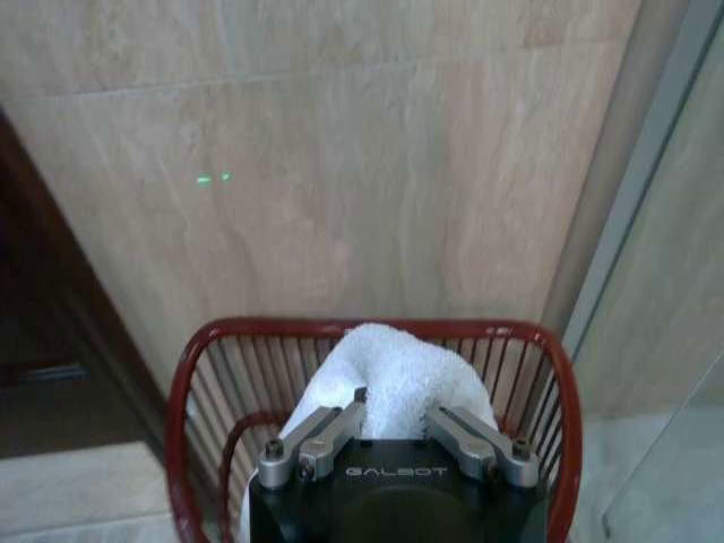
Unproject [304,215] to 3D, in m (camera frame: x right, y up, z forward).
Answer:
(-0.057, 0.042, 0.346)

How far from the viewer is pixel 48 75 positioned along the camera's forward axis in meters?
0.274

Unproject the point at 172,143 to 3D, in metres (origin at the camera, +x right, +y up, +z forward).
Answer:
(-0.161, 0.083, 0.306)

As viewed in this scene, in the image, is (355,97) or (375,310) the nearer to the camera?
(355,97)

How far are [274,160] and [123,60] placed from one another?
118 millimetres

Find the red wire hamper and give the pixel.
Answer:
(187, 390)

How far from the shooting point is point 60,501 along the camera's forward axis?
0.821 m

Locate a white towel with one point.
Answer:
(390, 379)

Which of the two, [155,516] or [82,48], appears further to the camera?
[155,516]

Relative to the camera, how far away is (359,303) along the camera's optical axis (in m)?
0.401

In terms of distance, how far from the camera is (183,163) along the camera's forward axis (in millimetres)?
316

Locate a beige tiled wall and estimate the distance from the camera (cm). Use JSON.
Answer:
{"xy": [339, 170], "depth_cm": 32.3}

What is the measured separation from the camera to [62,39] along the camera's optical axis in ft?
0.858

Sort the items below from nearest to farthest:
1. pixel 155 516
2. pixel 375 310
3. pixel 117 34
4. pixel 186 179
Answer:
1. pixel 117 34
2. pixel 186 179
3. pixel 375 310
4. pixel 155 516

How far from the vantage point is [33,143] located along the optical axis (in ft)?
0.990

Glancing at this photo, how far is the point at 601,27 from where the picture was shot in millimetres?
271

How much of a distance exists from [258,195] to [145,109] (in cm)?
9.9

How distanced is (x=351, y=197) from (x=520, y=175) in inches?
6.02

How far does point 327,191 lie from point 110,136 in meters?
0.180

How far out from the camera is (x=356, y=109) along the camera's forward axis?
11.63 inches
